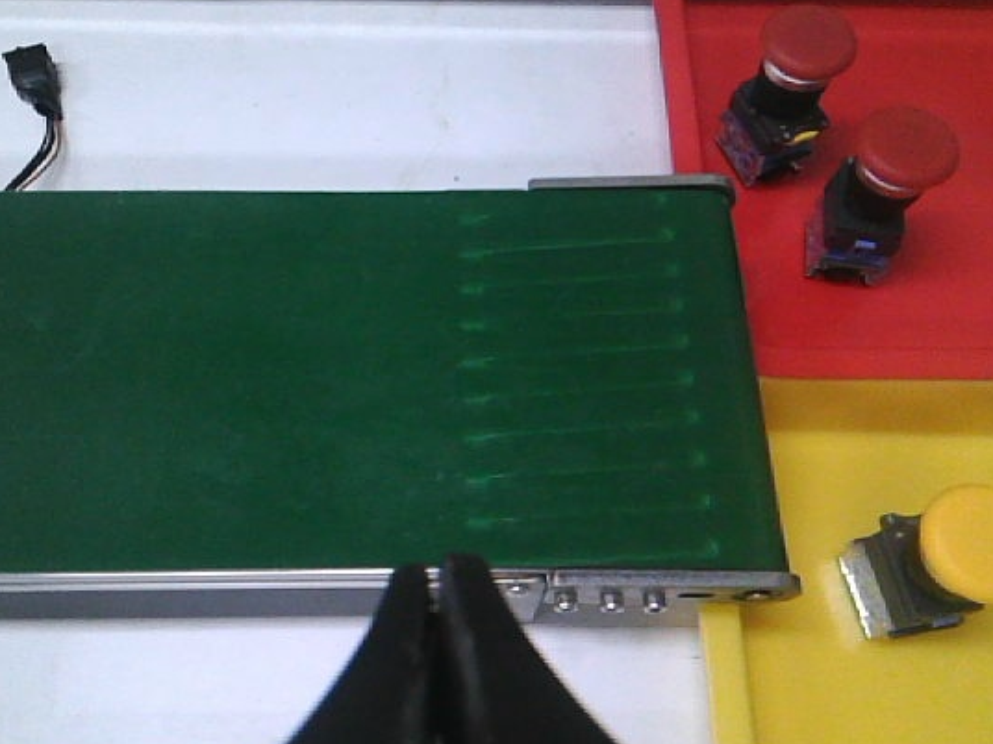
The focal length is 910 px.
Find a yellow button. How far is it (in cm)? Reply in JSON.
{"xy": [977, 526], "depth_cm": 28.7}
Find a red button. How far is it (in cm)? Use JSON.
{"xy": [806, 39], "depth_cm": 37.3}
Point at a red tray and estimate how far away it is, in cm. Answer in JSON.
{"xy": [951, 311], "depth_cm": 40.3}
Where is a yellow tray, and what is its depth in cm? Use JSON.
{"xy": [856, 743], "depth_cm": 33.0}
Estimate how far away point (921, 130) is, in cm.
35.2
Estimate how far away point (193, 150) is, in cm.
45.2
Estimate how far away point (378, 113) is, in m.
0.461
